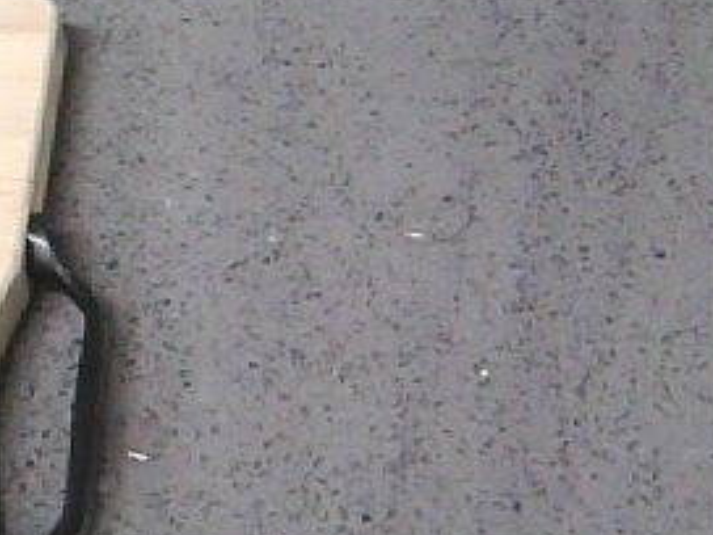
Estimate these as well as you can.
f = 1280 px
Q: nearer the camera? pixel (313, 43) or pixel (596, 371)
A: pixel (596, 371)
Q: i need the depth for pixel (690, 483)
A: around 12.3 inches
Q: If I'm looking through this camera, how far away is pixel (103, 156)?
A: around 14.6 inches
Q: Give an estimate of the distance between pixel (596, 371) and pixel (690, 483).
A: around 1.4 inches
Q: Pixel (250, 40) — depth?
A: around 15.7 inches
Q: How far would I have to move to get from pixel (250, 40) to pixel (685, 234) in a straight line?
A: around 5.7 inches
Q: Does the gap between the lens and pixel (457, 302) exceed 19 inches?
A: no
